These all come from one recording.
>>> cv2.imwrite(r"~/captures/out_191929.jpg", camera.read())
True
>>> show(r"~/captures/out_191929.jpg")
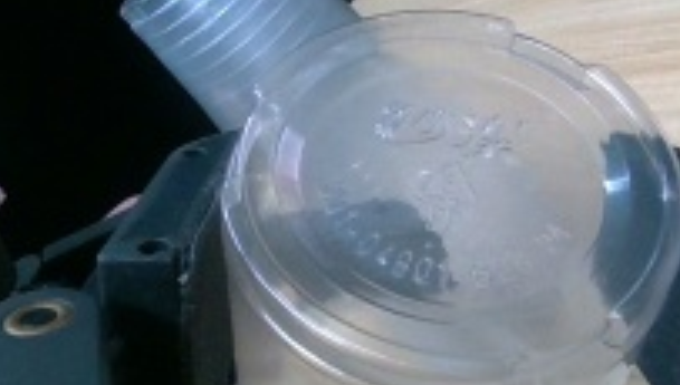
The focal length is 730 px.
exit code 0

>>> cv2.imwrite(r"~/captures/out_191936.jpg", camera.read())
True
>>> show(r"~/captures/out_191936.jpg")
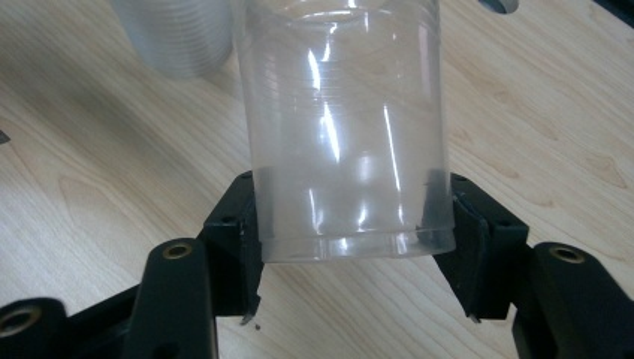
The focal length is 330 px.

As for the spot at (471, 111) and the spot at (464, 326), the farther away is the spot at (471, 111).
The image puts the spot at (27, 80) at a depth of 21.8 centimeters.
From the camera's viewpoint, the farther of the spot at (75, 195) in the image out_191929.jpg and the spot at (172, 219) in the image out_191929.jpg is the spot at (75, 195) in the image out_191929.jpg.
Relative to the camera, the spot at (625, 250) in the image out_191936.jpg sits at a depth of 24.9 centimeters.
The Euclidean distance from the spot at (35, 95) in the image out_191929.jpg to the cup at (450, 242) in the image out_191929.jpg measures 99.2 centimeters.
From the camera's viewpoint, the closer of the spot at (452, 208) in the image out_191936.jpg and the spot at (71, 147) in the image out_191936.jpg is the spot at (452, 208) in the image out_191936.jpg.
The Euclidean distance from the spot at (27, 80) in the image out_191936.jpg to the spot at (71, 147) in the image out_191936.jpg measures 6.0 centimeters.
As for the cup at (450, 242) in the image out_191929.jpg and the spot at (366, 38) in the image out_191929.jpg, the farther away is the spot at (366, 38) in the image out_191929.jpg.
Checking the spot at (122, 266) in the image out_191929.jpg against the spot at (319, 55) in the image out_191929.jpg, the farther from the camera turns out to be the spot at (319, 55) in the image out_191929.jpg.
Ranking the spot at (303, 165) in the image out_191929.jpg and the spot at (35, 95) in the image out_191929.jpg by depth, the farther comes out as the spot at (35, 95) in the image out_191929.jpg.
